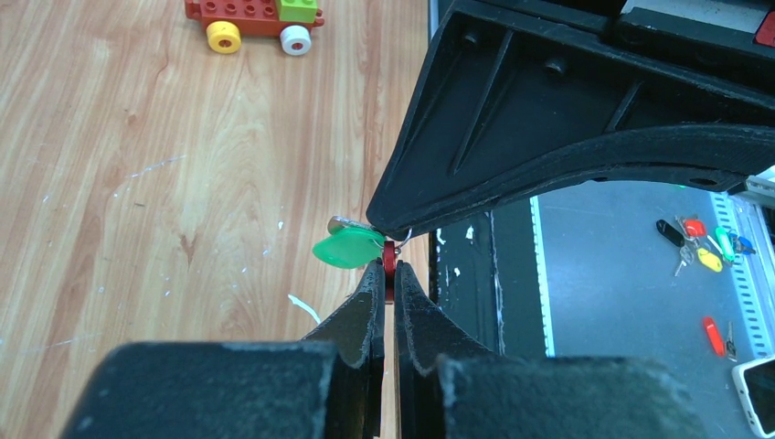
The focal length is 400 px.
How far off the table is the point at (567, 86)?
Its height is 251 millimeters.
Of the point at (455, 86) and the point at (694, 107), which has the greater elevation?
It's the point at (694, 107).
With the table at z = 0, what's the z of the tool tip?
The drop is 188 millimeters.
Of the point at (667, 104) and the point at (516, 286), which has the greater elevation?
It's the point at (667, 104).
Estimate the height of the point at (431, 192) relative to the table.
Its height is 210 millimeters.
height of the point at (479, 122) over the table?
It's 231 millimeters up.
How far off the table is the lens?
The camera is at 325 millimeters.
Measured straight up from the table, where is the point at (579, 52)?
Its height is 262 millimeters.
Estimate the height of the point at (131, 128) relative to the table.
It's 0 millimeters up.
